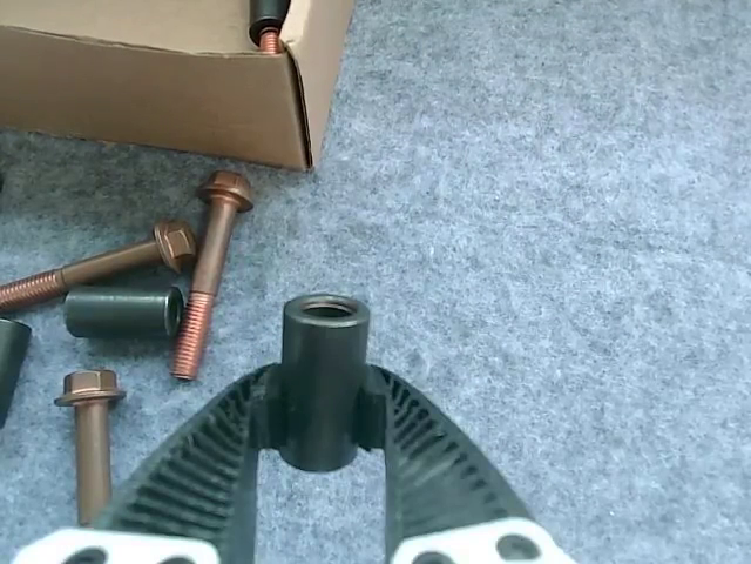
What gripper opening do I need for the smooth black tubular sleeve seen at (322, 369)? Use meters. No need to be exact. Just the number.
0.02
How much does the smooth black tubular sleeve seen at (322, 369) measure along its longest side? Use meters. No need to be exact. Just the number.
0.04
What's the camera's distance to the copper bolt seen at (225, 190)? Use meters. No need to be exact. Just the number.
0.19
